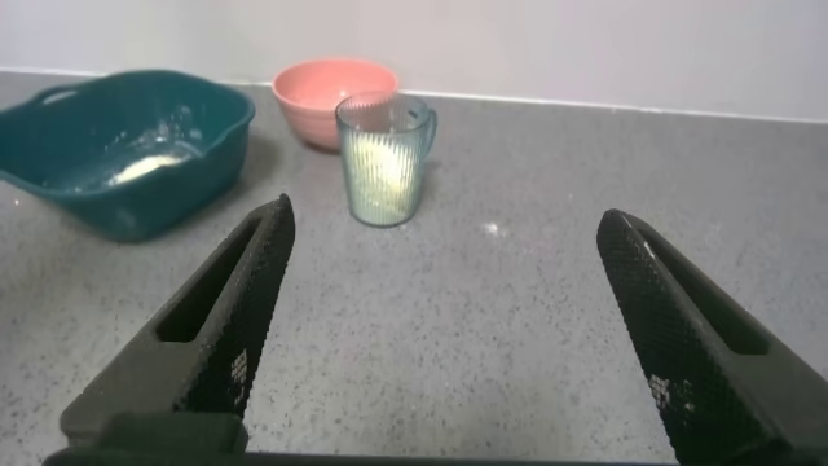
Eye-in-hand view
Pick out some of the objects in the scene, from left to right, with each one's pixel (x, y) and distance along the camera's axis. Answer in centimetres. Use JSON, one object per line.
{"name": "teal plastic basin", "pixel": [130, 155], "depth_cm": 47.4}
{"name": "pink bowl", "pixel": [308, 93], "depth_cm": 53.6}
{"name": "clear glass mug", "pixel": [386, 140], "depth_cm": 34.7}

